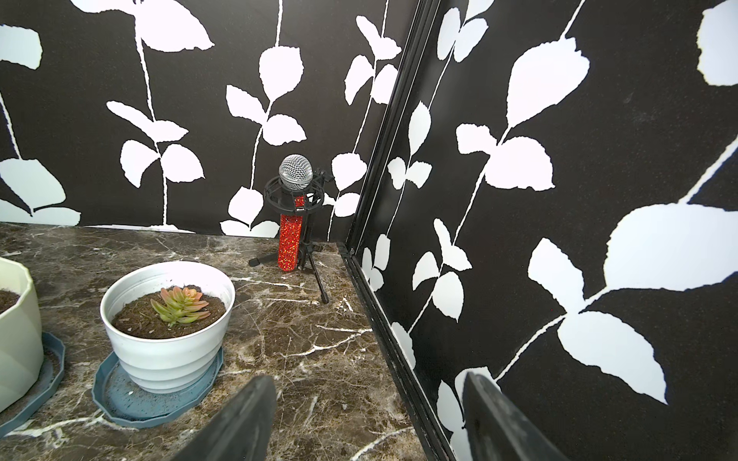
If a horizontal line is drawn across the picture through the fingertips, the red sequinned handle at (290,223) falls above it.
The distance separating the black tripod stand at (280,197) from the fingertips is 14 inches.
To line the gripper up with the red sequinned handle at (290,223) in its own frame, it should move 5 inches to the left and 4 inches down.
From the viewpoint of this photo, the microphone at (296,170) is 16 inches away.
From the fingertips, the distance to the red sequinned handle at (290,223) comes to 16 inches.
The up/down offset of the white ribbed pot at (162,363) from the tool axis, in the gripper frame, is 6 inches down.
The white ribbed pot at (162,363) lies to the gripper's left.
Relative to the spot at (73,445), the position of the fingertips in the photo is higher.
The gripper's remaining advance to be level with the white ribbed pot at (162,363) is 5 inches.
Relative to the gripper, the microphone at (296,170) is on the left.
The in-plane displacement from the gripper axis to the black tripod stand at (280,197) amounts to 5 inches to the left and 2 inches down.
